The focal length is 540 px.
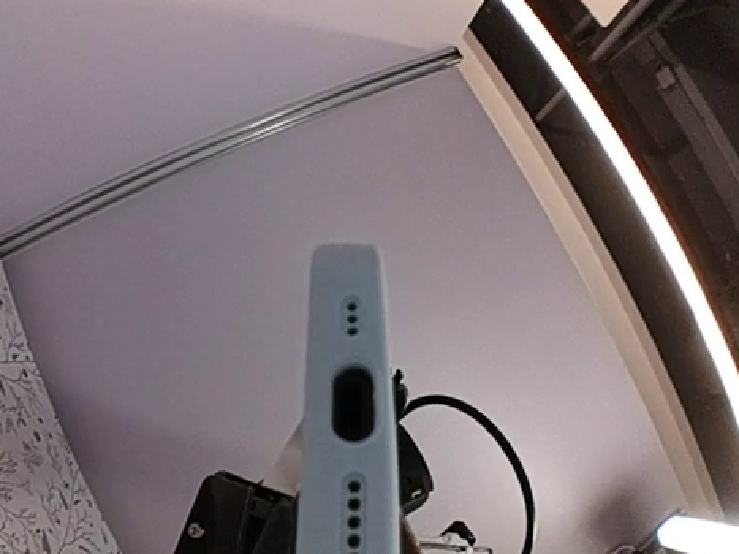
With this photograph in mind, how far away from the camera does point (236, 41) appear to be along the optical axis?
66.2 cm

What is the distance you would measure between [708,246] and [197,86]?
8.953ft

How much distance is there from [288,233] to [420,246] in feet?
0.746

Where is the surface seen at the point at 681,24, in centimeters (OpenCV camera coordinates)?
(149.0, -115.8, 206.3)

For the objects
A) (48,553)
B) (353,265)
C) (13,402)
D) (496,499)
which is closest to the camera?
(353,265)

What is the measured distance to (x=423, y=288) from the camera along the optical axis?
91.7 centimetres

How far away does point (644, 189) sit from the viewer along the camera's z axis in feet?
6.481

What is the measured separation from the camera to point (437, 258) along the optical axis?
93.5cm

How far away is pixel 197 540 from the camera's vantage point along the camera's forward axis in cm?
20.7

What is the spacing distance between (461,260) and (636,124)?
221.5cm

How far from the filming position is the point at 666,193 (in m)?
2.531

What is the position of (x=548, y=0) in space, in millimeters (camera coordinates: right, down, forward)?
(996, -1483, 2566)

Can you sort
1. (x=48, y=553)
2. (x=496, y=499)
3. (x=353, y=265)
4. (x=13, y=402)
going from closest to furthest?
(x=353, y=265) → (x=48, y=553) → (x=13, y=402) → (x=496, y=499)

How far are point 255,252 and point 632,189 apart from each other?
5.769ft

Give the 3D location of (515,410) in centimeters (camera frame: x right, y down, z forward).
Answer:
(25.4, 23.2, 89.8)

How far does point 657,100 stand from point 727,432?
1813mm

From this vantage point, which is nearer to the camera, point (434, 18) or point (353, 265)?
point (353, 265)

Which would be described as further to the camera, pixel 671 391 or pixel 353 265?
pixel 671 391

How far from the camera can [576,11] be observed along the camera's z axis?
243.8 cm

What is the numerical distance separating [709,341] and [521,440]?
1.573 meters

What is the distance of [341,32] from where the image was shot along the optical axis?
30.26 inches

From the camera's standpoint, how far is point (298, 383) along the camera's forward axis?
0.839 m

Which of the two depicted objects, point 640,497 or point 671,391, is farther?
point 671,391
